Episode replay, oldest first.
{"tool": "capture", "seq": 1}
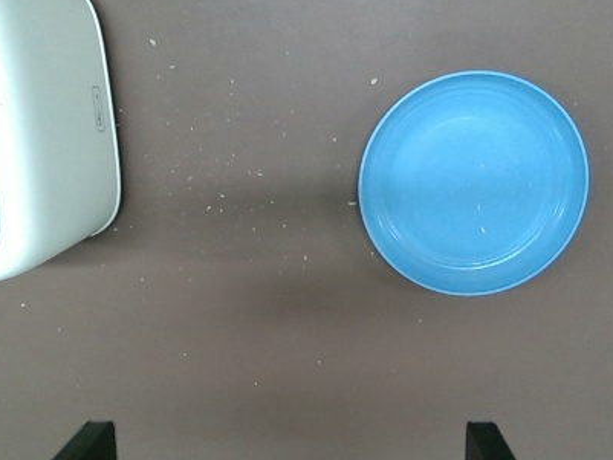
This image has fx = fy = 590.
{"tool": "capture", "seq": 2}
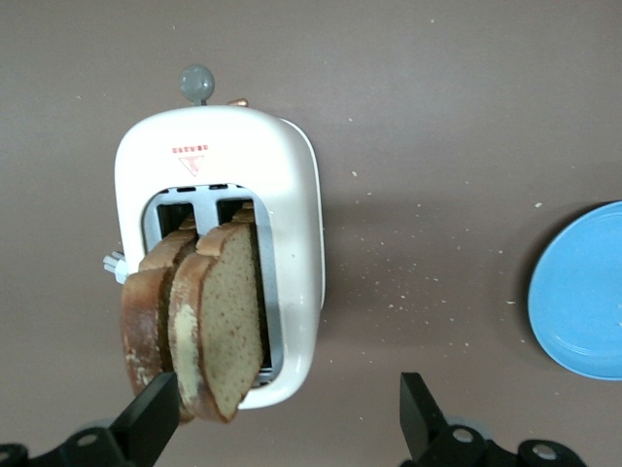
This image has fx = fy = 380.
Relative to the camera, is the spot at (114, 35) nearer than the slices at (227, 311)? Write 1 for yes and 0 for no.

0

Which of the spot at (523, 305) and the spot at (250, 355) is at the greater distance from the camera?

The spot at (523, 305).

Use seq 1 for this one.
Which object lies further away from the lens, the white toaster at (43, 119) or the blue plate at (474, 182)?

The blue plate.

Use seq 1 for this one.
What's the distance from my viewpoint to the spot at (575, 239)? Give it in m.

0.535 m.

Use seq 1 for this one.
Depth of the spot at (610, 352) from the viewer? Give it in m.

0.561 m.

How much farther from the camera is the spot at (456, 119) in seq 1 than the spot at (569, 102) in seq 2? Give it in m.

0.139 m.

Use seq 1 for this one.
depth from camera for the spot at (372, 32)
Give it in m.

0.501 m.

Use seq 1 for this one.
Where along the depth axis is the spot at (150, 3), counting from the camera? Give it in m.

0.508 m.

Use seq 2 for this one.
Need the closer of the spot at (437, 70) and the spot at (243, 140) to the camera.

The spot at (243, 140).

